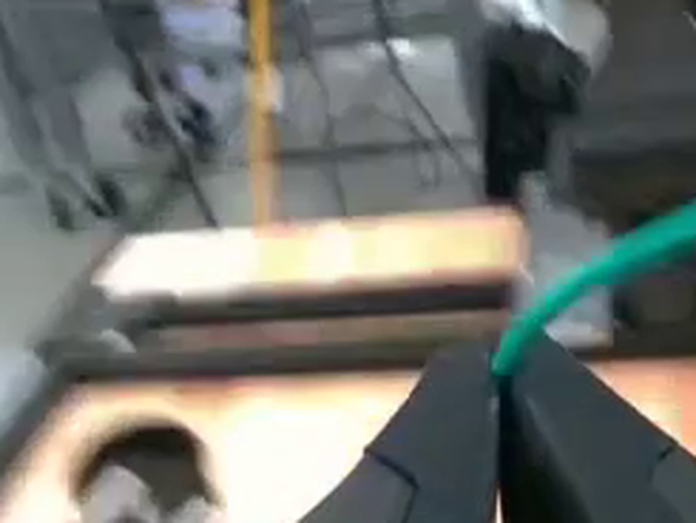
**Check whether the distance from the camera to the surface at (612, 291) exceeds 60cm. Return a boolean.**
False

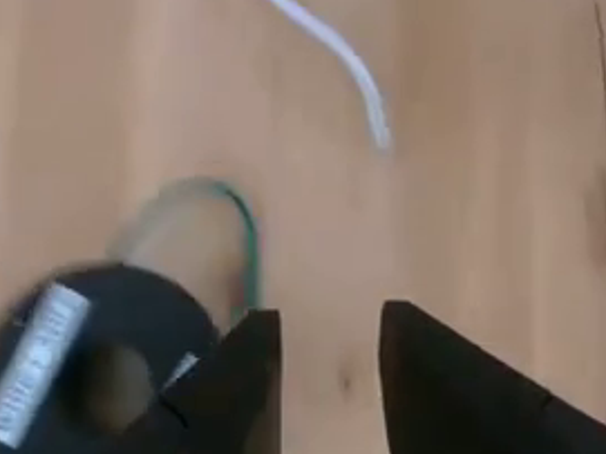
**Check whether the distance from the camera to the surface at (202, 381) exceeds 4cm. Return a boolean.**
True

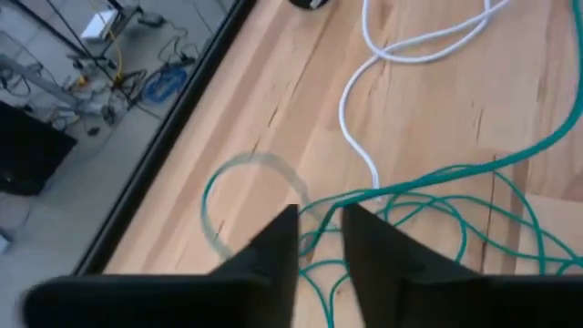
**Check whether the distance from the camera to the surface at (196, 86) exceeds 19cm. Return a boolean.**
True

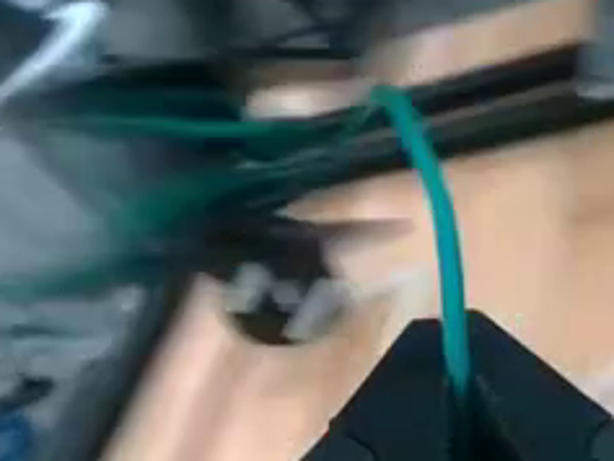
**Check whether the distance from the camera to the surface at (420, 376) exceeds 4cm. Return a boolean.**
True

